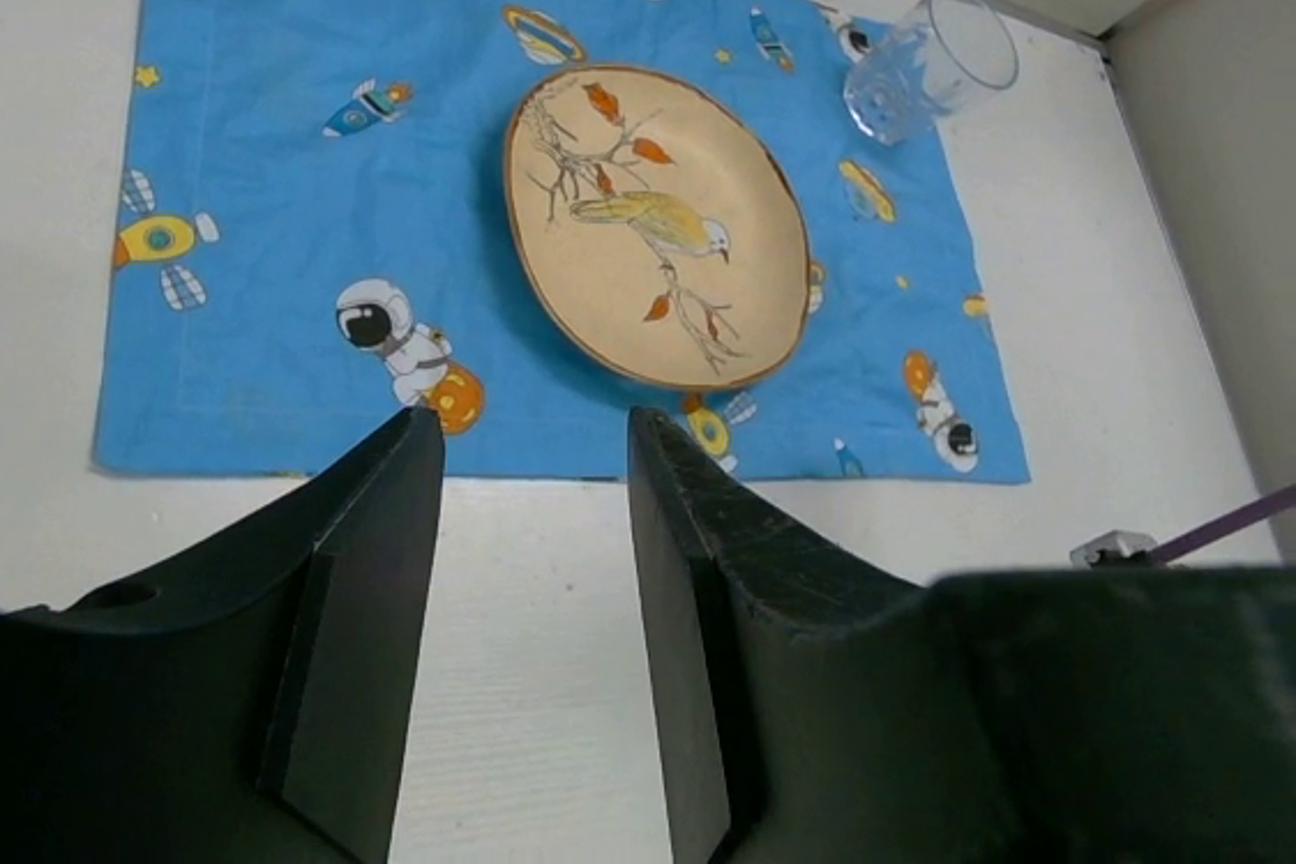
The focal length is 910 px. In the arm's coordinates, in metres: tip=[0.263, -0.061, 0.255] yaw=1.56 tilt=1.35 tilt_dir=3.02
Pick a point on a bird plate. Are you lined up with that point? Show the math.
Bird plate: pixel (656, 233)
Where the gripper would land if lowered vertically: (261, 608)
Error right in the picture ≈ 0.184 m
Error up in the picture ≈ 0.210 m
Picture right, in the arm's axes = (cos(yaw), sin(yaw)) = (cos(1.56), sin(1.56)) = (0.011, 1.000)
Picture up, in the arm's axes = (-sin(yaw), cos(yaw)) = (-1.000, 0.011)
Move = error right × picture right + error up × picture up = 0.184 × (0.011, 1.000) + 0.210 × (-1.000, 0.011) = (-0.208, 0.186) m
Target = tip + move = (0.263, -0.061) + (-0.208, 0.186) = (0.055, 0.125) m
Length of the move = √((-0.208)² + 0.186²) = 0.279 m
Lined up (within 0.02 m)? 0.279 ≥ 0.02, so no
